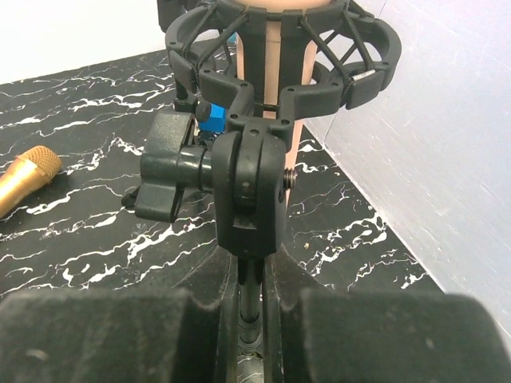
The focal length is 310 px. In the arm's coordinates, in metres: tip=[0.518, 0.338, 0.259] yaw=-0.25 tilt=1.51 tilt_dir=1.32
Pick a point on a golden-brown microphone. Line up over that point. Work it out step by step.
Golden-brown microphone: at (34, 167)
Going straight down, the gripper lands at: (252, 236)
Error right in the picture ≈ -0.264 m
Error up in the picture ≈ 0.189 m
Picture right, in the arm's axes = (cos(yaw), sin(yaw)) = (cos(-0.25), sin(-0.25)) = (0.969, -0.247)
Picture up, in the arm's axes = (-sin(yaw), cos(yaw)) = (0.247, 0.969)
Move = error right * picture right + error up * picture up = -0.264 * (0.969, -0.247) + 0.189 * (0.247, 0.969) = (-0.209, 0.248) m
Goal = tip + move = (0.518, 0.338) + (-0.209, 0.248) = (0.309, 0.586) m
Length of the move = sqrt((-0.209)^2 + 0.248^2) = 0.324 m
Lined up before moving (within 0.02 m)? 0.324 >= 0.02, so no
